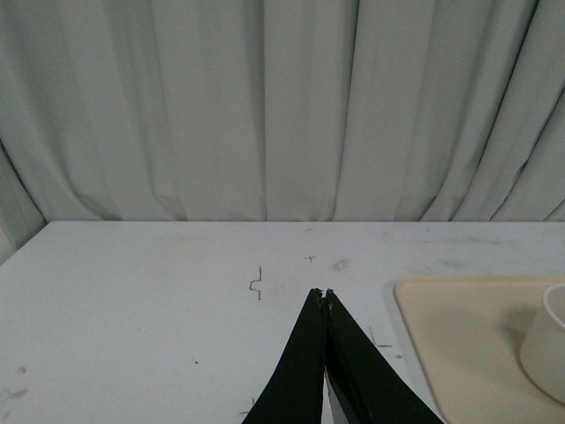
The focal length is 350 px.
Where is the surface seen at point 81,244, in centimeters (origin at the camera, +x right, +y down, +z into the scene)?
(-33.5, 4.5, 58.4)

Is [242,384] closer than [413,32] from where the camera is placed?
Yes

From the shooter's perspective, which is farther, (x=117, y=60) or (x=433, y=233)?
(x=433, y=233)

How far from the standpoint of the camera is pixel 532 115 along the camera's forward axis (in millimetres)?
510

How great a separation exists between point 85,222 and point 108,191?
108mm

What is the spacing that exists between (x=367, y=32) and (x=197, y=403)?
1.536ft

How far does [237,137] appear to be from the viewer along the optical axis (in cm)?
52.6

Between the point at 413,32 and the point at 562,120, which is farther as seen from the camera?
the point at 562,120

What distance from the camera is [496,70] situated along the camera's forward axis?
480mm

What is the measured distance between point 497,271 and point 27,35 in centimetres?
72.7

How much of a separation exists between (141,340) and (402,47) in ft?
1.60

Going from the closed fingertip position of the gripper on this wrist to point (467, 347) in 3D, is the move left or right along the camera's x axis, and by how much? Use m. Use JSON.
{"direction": "right", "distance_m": 0.203}

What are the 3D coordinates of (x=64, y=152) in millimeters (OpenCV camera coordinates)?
(-342, -101, 547)

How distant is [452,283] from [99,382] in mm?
458

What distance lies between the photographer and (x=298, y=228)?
625mm

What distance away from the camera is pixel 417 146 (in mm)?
548

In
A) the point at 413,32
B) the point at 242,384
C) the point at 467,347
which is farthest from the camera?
the point at 413,32

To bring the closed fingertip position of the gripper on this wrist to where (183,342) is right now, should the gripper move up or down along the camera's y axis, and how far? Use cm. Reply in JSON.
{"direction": "down", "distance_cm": 12.4}

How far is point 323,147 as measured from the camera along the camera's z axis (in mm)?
536

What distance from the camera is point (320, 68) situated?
467 millimetres

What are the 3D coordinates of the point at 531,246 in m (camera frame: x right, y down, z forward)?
(0.414, 0.048, 0.579)

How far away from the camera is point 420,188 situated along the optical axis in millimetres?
596

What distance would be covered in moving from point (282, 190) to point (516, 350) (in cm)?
38.0

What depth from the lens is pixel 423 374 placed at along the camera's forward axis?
0.37 meters

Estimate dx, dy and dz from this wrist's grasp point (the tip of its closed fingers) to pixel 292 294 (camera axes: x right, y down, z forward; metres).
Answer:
(0.005, 0.084, 0.378)

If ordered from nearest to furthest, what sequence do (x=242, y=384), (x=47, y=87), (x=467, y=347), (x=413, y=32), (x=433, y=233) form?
(x=242, y=384)
(x=467, y=347)
(x=413, y=32)
(x=47, y=87)
(x=433, y=233)

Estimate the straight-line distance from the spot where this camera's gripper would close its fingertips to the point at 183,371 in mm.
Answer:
329
